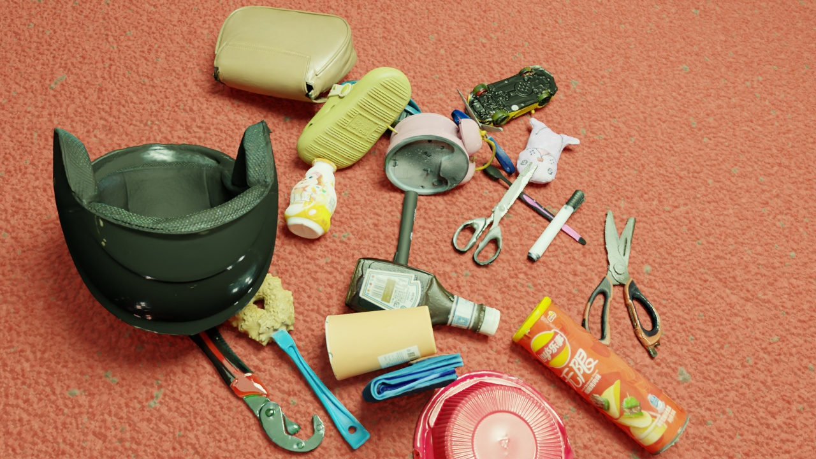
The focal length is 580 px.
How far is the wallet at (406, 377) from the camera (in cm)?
66.9
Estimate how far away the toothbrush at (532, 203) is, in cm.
86.1
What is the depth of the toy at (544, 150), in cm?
88.2
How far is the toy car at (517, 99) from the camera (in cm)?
92.3
